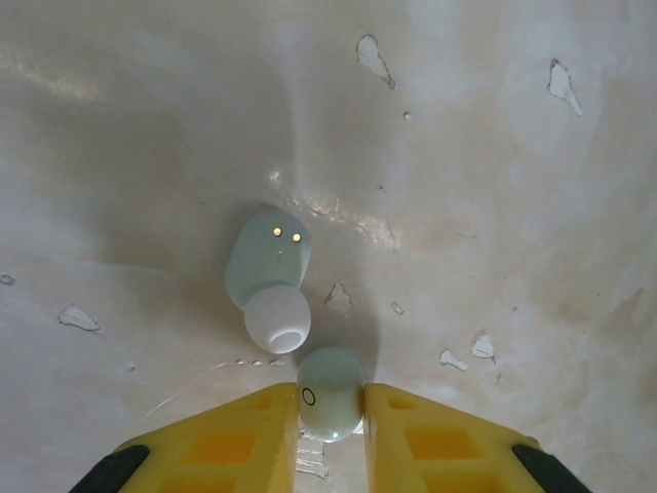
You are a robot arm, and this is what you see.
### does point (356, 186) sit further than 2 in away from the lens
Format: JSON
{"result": true}

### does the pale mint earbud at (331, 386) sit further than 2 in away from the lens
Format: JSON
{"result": true}

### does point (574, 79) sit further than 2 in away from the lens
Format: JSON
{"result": true}

